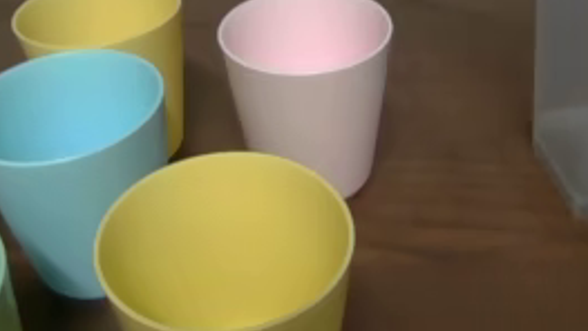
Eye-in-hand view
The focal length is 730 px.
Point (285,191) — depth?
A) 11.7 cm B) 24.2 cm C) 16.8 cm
B)
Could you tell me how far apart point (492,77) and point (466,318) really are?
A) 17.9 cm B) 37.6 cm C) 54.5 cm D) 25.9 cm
A)
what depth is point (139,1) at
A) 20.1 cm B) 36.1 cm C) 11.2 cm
B)
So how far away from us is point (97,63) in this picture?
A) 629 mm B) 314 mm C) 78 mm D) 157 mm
B)
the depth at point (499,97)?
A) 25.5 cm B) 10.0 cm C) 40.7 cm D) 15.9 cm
C)
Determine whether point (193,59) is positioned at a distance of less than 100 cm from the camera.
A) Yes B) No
A)
